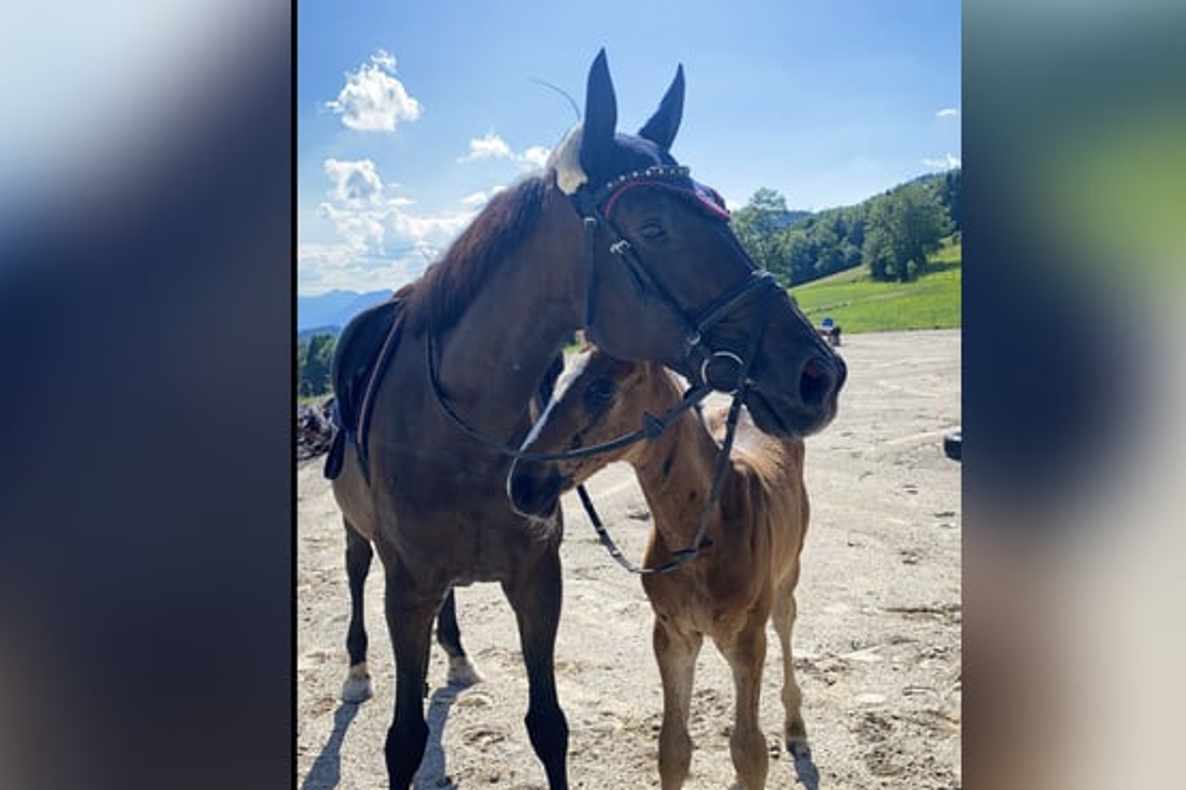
Please tell me the depth of the bridle located at (696,343) as seen from the camera.
Answer: Approximately 1.66 metres
